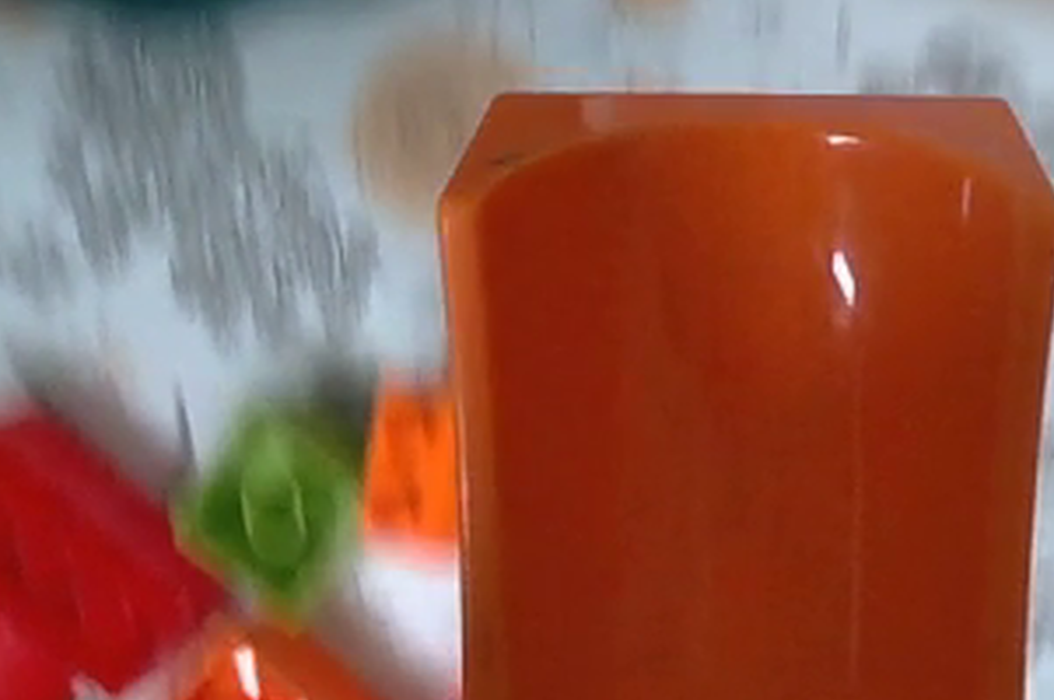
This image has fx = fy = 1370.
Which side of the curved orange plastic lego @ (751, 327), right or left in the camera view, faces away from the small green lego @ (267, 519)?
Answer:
right
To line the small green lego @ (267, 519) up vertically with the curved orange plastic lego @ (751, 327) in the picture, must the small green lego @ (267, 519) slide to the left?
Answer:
no
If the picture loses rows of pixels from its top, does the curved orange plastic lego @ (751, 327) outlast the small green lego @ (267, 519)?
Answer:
no
